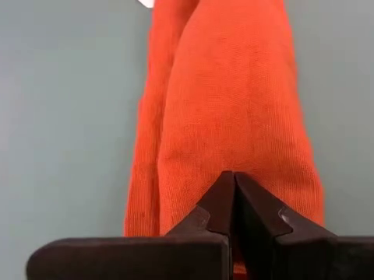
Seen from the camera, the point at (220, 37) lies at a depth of 12.1 cm.
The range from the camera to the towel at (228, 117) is 11.0 cm.
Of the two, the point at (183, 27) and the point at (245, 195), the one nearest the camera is the point at (245, 195).
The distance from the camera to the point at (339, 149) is 11.2 cm.
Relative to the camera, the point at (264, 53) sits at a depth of 11.6 cm.
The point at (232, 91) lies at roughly 11.3 cm from the camera.
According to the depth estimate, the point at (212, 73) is 11.7 cm from the camera.
